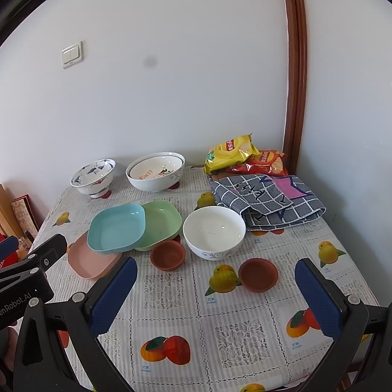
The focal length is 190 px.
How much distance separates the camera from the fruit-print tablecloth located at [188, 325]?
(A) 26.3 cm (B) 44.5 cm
(A)
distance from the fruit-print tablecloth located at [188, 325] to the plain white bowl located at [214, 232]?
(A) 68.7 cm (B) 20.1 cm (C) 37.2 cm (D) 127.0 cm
(B)
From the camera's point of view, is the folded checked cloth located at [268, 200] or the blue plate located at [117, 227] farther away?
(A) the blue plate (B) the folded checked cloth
(B)
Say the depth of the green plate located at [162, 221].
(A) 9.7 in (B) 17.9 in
(B)
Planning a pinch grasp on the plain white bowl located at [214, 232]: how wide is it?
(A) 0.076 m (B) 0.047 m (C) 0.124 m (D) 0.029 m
(C)
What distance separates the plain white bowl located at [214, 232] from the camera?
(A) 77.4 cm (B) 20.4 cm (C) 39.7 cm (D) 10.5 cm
(C)
